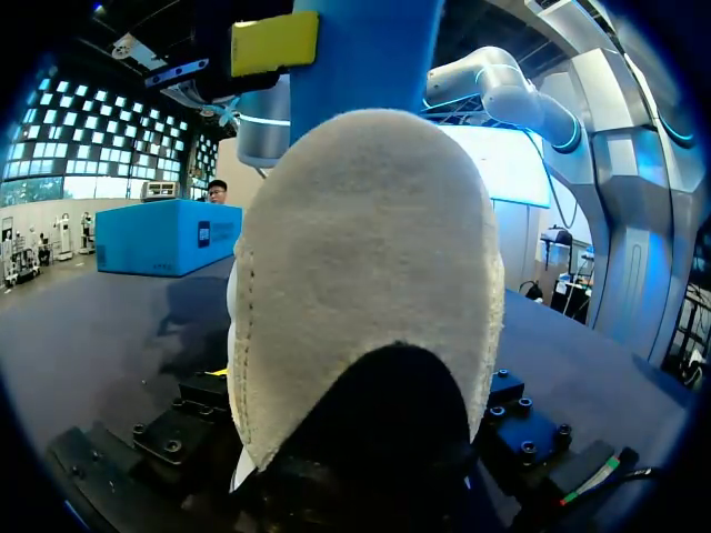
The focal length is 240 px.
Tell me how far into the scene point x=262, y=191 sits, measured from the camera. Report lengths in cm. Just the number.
6.1

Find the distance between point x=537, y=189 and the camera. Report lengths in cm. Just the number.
133.7

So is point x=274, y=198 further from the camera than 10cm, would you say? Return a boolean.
false

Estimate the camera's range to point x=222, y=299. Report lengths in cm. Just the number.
27.3

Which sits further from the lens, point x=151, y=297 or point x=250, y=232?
point x=151, y=297

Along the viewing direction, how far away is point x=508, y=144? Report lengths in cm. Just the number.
140.0

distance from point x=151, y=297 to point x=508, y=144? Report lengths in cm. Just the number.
221.1

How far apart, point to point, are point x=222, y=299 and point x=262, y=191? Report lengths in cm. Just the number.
26.4

